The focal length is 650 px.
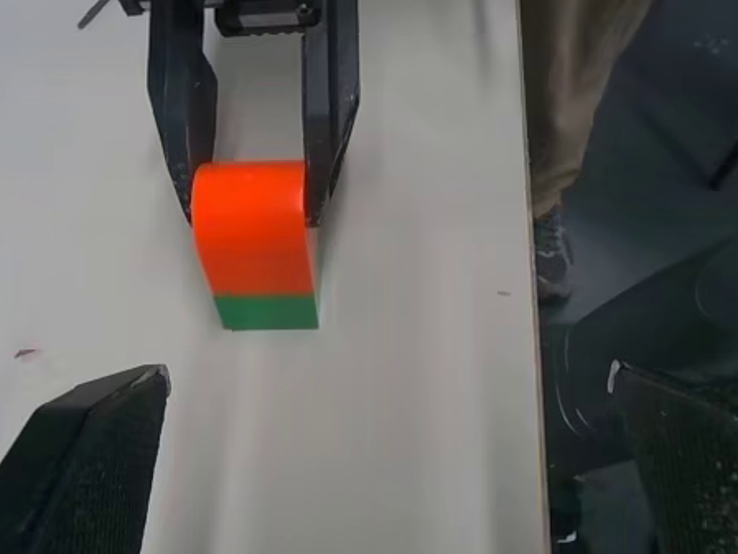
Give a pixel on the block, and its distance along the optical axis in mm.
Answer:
(252, 241), 176 mm

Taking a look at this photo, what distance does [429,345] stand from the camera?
0.202 metres

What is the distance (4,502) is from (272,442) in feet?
0.424

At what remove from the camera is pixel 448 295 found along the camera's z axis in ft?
0.700

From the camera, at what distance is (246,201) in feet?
0.565

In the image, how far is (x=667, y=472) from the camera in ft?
0.287

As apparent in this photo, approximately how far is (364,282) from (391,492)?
0.072m

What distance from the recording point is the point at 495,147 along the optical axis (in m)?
0.254

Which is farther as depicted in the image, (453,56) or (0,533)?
(453,56)

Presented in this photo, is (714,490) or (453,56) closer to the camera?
(714,490)

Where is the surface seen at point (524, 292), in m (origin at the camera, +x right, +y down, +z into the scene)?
(0.050, 0.005, 0.212)

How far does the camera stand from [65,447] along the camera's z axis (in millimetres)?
67

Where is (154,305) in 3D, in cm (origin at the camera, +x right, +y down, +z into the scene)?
(-7.3, 1.0, 21.9)

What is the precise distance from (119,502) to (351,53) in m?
0.153

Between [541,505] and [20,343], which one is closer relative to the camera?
[541,505]

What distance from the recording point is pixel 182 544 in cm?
17.1

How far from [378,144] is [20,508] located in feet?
0.705

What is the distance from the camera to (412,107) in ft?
0.884
